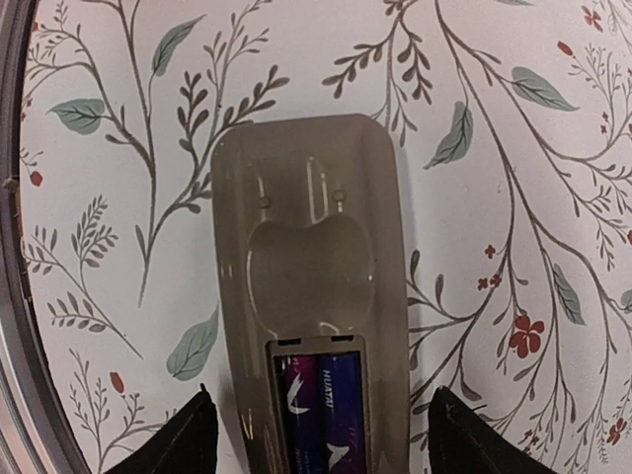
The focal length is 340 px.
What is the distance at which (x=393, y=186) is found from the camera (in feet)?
0.281

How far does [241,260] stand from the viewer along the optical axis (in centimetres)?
8.0

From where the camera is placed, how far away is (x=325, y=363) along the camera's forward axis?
7.8 centimetres

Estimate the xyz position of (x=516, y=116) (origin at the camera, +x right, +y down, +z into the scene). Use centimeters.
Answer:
(6.9, -4.1, 9.8)

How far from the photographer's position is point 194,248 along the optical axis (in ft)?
0.330

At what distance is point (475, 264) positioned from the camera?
0.098m

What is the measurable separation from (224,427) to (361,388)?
5.5 cm

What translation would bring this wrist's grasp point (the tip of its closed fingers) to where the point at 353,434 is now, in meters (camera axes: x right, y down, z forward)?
(0.008, 0.000, -0.016)

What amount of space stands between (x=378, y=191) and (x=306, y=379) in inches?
1.97

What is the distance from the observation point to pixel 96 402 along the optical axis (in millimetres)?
101

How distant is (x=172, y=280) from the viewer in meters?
0.101

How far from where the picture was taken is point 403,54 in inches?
3.92

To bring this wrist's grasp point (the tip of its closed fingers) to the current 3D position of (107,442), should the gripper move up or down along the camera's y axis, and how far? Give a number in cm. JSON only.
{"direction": "down", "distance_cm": 3.3}

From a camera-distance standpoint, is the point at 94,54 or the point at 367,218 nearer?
the point at 367,218

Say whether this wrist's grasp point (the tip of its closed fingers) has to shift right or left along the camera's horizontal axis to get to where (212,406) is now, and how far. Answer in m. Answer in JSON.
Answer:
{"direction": "left", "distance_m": 0.033}

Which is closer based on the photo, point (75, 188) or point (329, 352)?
point (329, 352)

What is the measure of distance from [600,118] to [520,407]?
0.117 meters

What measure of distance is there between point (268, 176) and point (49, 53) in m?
0.131

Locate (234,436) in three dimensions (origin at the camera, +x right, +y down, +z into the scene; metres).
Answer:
(-0.029, 0.070, 0.099)

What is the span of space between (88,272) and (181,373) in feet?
0.163

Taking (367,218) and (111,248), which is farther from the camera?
(111,248)

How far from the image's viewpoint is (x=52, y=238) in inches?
4.03

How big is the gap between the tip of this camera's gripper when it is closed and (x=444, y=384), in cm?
4.1

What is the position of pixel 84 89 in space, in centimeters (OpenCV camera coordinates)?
(-9.2, -5.8, 10.3)

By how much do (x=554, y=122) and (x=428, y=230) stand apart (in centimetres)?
6.6
